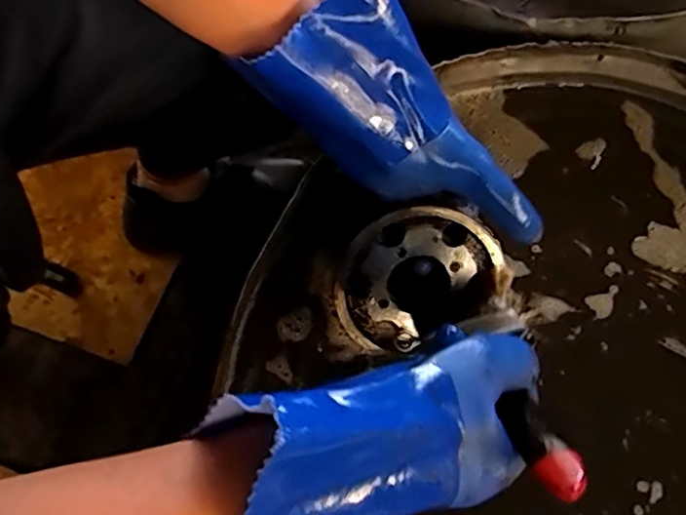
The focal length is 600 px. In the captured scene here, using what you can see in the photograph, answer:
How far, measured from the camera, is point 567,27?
526 millimetres

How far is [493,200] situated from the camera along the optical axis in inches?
16.06

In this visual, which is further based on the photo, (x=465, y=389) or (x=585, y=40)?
(x=585, y=40)

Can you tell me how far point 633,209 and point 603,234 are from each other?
4.0cm

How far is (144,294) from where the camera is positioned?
825 millimetres

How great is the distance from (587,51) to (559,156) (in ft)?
0.30

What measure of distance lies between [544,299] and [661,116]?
0.24 metres

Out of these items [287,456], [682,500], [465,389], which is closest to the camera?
[287,456]

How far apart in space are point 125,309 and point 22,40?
48.9 centimetres

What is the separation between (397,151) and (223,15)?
0.448 feet

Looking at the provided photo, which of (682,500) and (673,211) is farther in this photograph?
(673,211)

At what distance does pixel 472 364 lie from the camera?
322 mm

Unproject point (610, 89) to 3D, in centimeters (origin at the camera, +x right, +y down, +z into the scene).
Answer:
(25.2, -15.8, 56.5)

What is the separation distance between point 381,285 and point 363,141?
0.382 ft

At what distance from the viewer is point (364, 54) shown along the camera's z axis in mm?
373

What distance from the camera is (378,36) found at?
37.1 centimetres

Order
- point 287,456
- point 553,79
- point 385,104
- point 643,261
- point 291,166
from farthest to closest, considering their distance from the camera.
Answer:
point 291,166, point 553,79, point 643,261, point 385,104, point 287,456

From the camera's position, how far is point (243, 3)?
35.8 cm

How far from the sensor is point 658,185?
1.760ft

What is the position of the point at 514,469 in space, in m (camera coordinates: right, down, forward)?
(0.091, 0.112, 0.317)

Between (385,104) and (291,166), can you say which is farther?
(291,166)

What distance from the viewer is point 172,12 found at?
0.37 m

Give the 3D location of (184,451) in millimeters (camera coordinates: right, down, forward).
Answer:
(-70, 85, 266)
